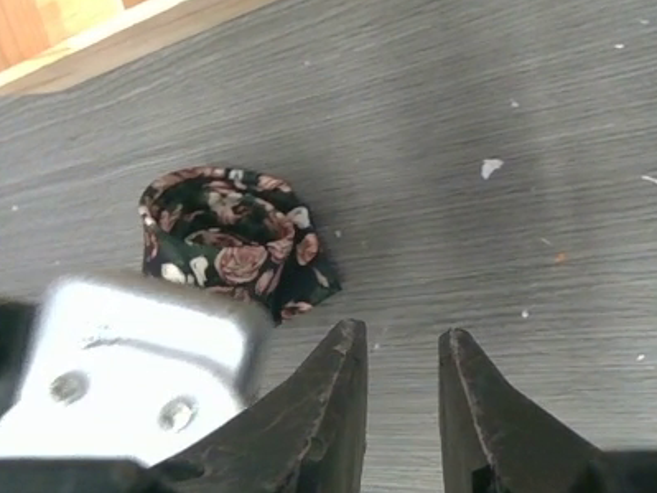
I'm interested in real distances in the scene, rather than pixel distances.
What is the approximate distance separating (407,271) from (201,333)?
0.197 metres

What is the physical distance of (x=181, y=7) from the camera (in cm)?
30.0

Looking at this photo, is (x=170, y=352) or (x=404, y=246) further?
(x=404, y=246)

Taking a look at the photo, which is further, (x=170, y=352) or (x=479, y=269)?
(x=479, y=269)

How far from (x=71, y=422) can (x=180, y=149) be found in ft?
0.865

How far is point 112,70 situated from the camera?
39.0 centimetres

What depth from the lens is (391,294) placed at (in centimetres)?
32.7

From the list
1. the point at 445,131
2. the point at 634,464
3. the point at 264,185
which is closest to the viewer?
the point at 634,464

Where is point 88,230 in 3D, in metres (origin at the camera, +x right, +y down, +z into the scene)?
(-0.138, -0.009, 0.433)

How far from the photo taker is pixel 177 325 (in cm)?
13.1

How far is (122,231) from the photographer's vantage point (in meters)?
0.417

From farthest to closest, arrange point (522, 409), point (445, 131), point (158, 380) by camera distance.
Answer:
1. point (445, 131)
2. point (158, 380)
3. point (522, 409)

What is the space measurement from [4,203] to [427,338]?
29.7 cm

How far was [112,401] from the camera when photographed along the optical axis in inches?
5.09

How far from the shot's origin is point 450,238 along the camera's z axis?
0.995 ft

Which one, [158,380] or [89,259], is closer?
[158,380]

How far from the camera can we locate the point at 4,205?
473 millimetres

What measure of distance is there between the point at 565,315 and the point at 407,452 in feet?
0.364

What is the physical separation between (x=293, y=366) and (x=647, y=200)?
0.644 feet

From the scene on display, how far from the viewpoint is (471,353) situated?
0.122 metres

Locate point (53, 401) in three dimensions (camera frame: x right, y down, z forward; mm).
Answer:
(-47, 27, 130)

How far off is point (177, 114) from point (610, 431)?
25.7 cm

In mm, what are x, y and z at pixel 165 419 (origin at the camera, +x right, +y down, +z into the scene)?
(-28, 31, 129)
